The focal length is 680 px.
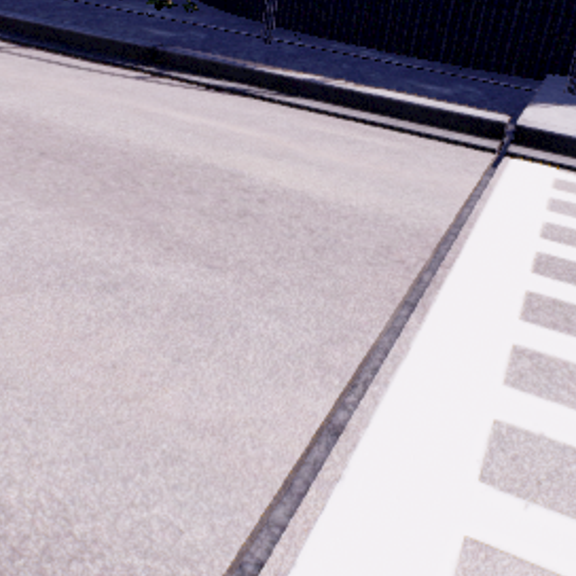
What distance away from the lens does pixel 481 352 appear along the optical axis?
340cm

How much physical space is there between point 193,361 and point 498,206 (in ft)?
11.0

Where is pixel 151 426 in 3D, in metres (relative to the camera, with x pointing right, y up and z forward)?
(-0.51, -0.50, 2.63)

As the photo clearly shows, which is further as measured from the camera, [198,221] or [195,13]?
[195,13]

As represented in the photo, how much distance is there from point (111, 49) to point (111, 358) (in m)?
7.00

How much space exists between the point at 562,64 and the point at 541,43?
53 cm

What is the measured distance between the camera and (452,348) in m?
3.40

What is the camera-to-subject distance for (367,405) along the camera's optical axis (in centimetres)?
291

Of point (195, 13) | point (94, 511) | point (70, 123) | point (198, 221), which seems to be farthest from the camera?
point (195, 13)

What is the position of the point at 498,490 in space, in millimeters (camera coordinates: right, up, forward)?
(770, -713, 2570)

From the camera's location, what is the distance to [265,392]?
9.51 ft

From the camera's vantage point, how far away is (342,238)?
444 cm

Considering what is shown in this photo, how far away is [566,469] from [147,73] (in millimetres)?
7087

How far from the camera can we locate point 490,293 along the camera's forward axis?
4.00 meters

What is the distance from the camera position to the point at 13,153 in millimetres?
5066

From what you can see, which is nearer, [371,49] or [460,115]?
[460,115]

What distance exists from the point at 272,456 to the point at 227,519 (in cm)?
34

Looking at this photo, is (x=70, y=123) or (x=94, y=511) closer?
(x=94, y=511)

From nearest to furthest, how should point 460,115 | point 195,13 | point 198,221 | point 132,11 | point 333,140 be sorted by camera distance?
point 198,221
point 333,140
point 460,115
point 132,11
point 195,13

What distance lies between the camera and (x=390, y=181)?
5.67m

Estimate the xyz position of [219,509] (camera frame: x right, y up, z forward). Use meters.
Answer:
(-0.22, -0.70, 2.33)

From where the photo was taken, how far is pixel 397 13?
11948 millimetres

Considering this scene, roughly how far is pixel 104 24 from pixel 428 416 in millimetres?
10185
